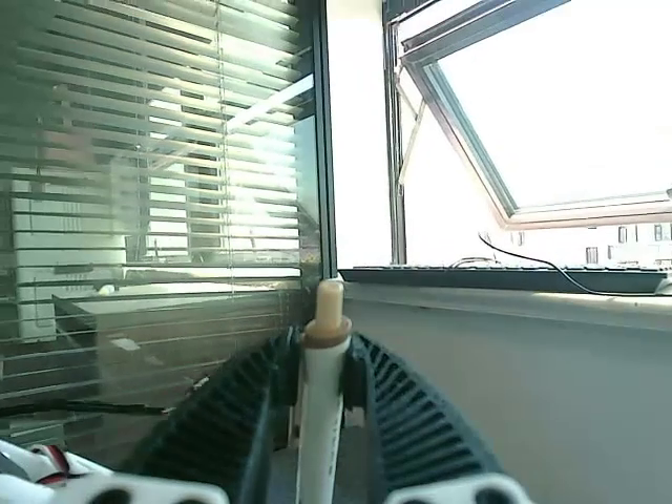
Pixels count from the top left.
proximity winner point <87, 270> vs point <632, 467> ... point <632, 467>
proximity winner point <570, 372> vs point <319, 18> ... point <570, 372>
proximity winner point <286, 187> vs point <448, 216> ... point <286, 187>
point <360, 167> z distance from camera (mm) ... 900
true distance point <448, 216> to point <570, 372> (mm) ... 515
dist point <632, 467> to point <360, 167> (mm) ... 625
